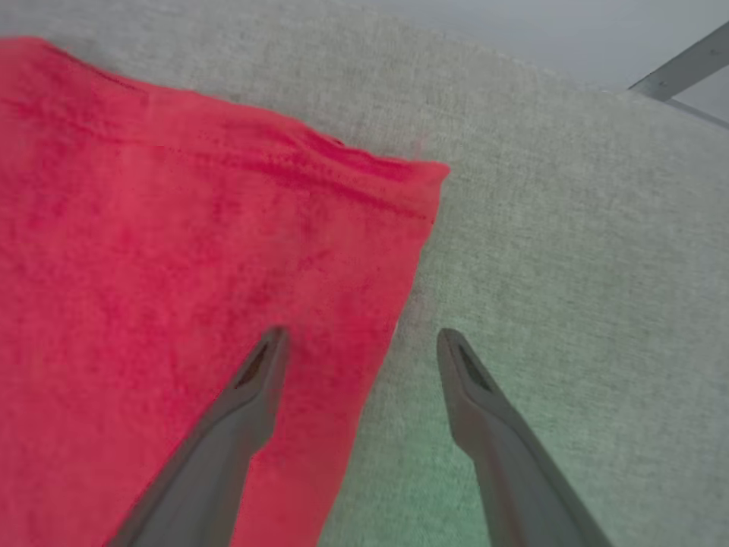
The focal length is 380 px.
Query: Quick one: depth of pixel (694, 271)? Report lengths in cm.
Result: approx. 14.1cm
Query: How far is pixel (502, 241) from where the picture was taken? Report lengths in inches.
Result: approx. 5.1in
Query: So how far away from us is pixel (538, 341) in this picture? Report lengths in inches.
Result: approx. 5.1in
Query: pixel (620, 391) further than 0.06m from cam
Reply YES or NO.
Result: YES
